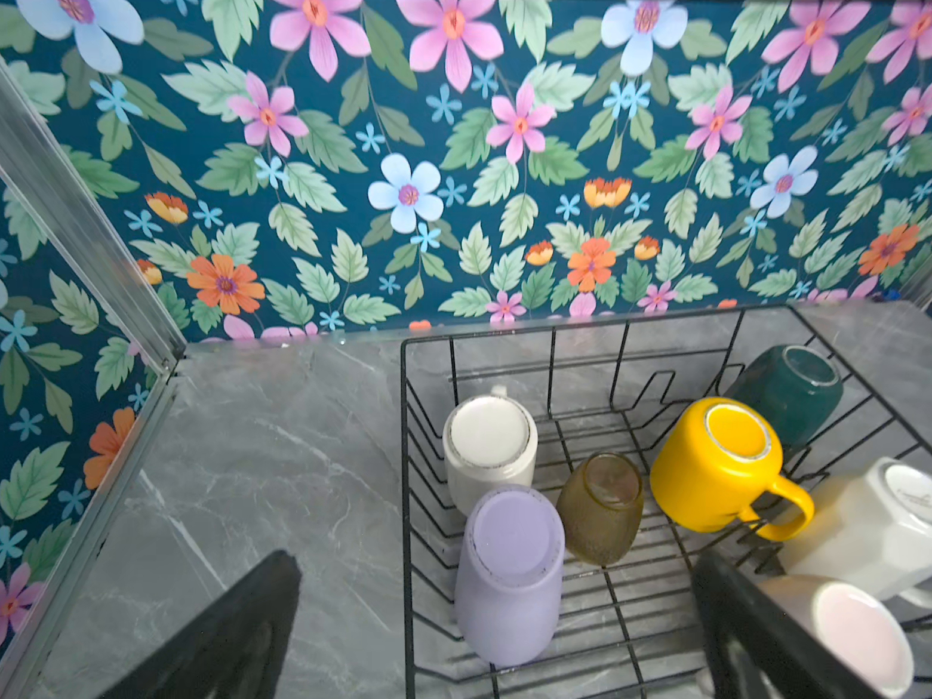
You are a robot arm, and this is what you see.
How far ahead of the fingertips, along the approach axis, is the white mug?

135 mm

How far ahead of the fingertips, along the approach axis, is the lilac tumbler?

83 mm

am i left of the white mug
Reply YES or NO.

YES

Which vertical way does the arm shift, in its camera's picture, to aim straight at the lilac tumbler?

down

